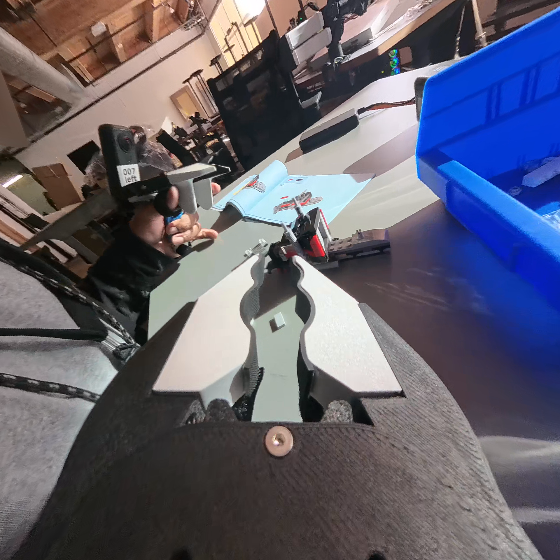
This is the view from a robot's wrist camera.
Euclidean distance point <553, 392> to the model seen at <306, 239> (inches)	6.9
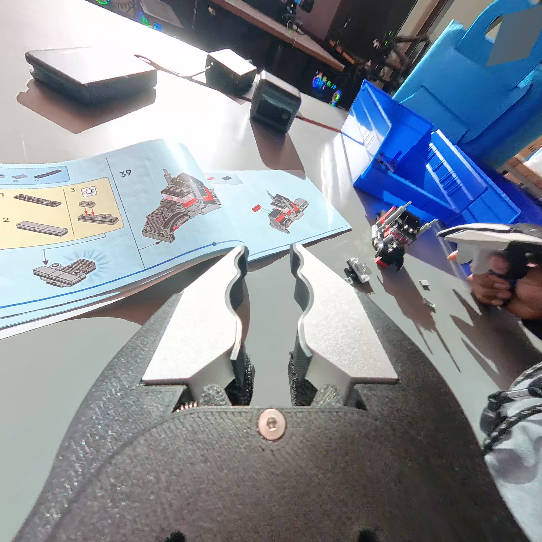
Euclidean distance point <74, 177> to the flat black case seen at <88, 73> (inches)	5.8
